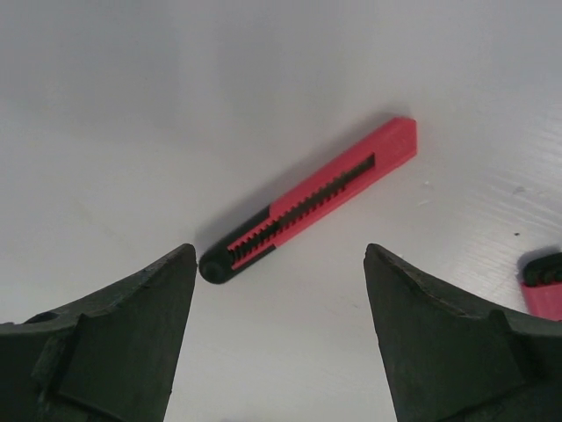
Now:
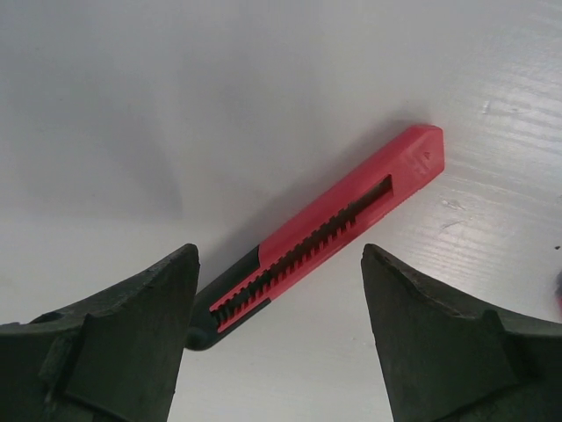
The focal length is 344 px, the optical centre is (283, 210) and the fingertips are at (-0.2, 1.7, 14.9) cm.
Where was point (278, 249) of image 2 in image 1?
[284, 204]
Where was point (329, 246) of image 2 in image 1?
[324, 206]
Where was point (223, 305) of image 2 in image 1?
[238, 246]
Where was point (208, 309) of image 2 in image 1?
[226, 247]
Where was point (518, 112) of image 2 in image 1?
[482, 113]
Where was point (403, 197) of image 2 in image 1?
[383, 172]
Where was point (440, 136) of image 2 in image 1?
[414, 127]
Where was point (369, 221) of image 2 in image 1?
[356, 189]
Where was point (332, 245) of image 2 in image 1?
[326, 206]
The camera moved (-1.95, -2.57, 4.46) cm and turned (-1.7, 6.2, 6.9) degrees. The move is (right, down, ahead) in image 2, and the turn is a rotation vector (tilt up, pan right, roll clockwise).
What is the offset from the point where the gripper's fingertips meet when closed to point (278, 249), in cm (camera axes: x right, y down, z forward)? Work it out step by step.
Match in image 1: (284, 204)
Lens distortion: small
Without the rotation = (284, 204) rotated by (1.7, -6.2, -6.9) degrees = (245, 196)
Disparity in y = 196 - 249 = -53 px
Pixels from centre = 196 - 210 = -14 px
Depth = (focal length * move down - pixels from centre * move ahead) / disparity = (344 * (-2.57) - (-14) * 4.46) / (-53) = (-884.08 - (-62.44)) / (-53) = -821.64 / (-53) = 15.5 cm
Right of the camera = (x - centre x) * depth / focal length = (278 - 283) * 15.5 / 344 = -0.2 cm
Down from the camera = (y - centre y) * depth / focal length = (249 - 210) * 15.5 / 344 = 1.8 cm
Offset = (right, down, depth) - fingertips = (-0.2, 1.8, 15.5) - (-0.2, 1.7, 14.9) = (0.0, 0.1, 0.6) cm
Would closing now pinch that exact spot? yes
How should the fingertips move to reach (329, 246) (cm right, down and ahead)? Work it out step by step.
Match in image 1: (324, 206)
Lens distortion: small
Without the rotation = (324, 206) rotated by (1.7, -6.2, -6.9) degrees = (285, 193)
Disparity in y = 193 - 246 = -53 px
Pixels from centre = 193 - 210 = -17 px
Depth = (focal length * move down - pixels from centre * move ahead) / disparity = (344 * (-2.57) - (-17) * 4.46) / (-53) = (-884.08 - (-75.82)) / (-53) = -808.26 / (-53) = 15.3 cm
Right of the camera = (x - centre x) * depth / focal length = (329 - 283) * 15.3 / 344 = 2.0 cm
Down from the camera = (y - centre y) * depth / focal length = (246 - 210) * 15.3 / 344 = 1.6 cm
Offset = (right, down, depth) - fingertips = (2.0, 1.6, 15.3) - (-0.2, 1.7, 14.9) = (2.2, -0.1, 0.4) cm
Would closing now pinch that exact spot? maybe
